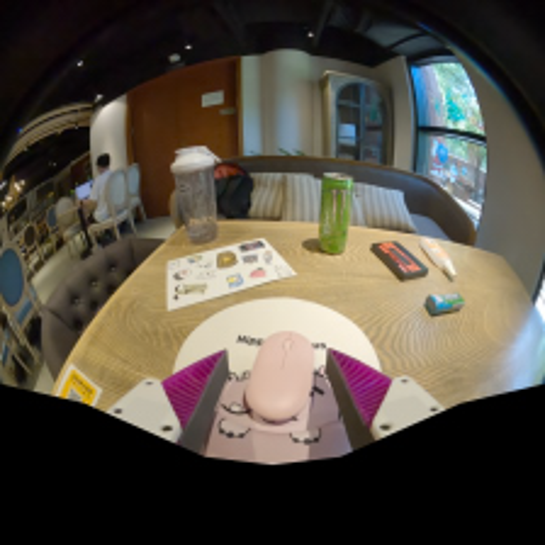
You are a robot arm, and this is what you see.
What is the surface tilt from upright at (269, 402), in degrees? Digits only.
82
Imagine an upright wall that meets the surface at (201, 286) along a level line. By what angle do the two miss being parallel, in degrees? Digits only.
89
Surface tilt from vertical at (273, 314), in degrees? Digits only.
88
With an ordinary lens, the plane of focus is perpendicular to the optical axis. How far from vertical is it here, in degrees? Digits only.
36
